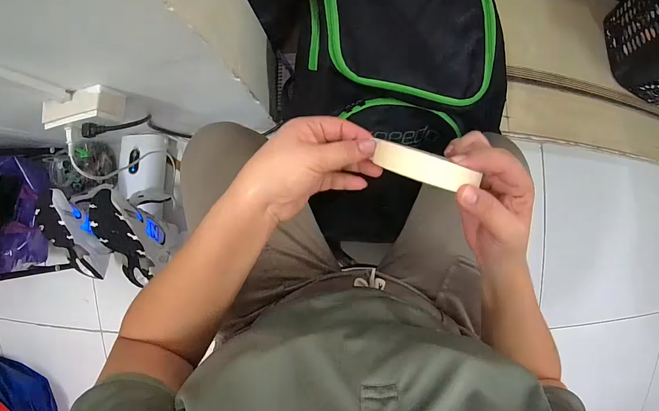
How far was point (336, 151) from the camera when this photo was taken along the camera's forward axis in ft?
0.917

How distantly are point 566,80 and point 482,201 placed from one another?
0.728 meters

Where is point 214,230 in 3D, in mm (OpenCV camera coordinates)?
(-89, 18, 272)

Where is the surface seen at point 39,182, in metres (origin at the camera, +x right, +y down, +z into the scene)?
(-0.681, -0.084, 0.659)

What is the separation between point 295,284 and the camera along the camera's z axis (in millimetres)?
447

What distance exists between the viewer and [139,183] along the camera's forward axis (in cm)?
72.8

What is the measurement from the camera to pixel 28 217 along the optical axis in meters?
0.628

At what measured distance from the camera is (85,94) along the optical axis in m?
0.413

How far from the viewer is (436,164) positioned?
239mm

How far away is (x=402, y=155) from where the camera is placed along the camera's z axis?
24.9 centimetres

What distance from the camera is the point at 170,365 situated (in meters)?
0.271

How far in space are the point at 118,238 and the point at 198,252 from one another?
0.410 metres

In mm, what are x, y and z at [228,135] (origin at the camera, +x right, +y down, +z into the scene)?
(-129, -94, 454)

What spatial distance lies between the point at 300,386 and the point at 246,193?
145mm

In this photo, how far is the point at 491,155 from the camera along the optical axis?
0.239m
